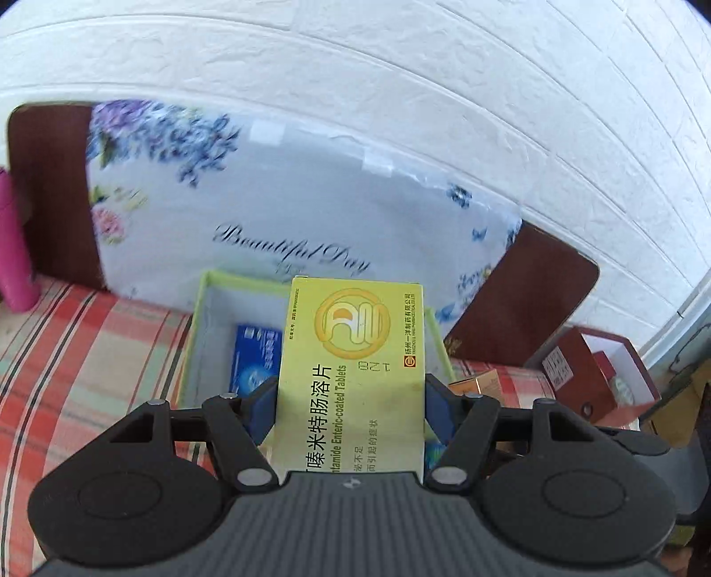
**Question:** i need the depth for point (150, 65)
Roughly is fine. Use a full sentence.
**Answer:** Point (150, 65) is at a depth of 21 centimetres.

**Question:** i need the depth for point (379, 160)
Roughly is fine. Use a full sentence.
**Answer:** Point (379, 160) is at a depth of 29 centimetres.

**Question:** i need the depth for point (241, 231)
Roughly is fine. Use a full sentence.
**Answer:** Point (241, 231) is at a depth of 32 centimetres.

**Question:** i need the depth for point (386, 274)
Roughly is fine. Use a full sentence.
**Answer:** Point (386, 274) is at a depth of 38 centimetres.

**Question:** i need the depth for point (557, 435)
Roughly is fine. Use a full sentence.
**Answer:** Point (557, 435) is at a depth of 8 centimetres.

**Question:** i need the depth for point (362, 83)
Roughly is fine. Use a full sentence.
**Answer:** Point (362, 83) is at a depth of 25 centimetres.

